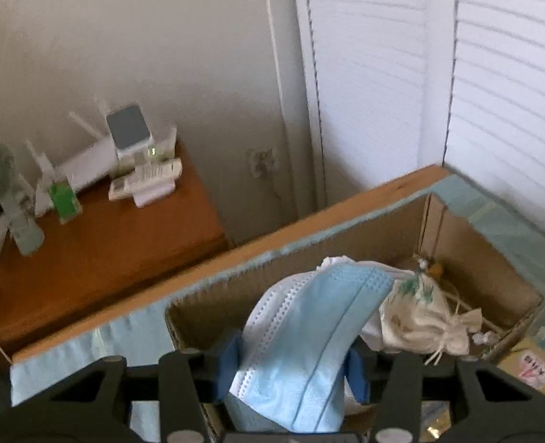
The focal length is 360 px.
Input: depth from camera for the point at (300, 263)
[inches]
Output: approx. 10.0 in
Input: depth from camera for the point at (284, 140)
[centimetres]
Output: approx. 93.4 cm
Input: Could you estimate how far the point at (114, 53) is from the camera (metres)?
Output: approx. 0.635 m
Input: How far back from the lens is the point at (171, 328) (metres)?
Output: approx. 0.211 m
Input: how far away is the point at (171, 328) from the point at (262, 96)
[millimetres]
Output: approx. 730 mm
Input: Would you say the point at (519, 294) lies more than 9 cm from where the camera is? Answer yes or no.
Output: yes
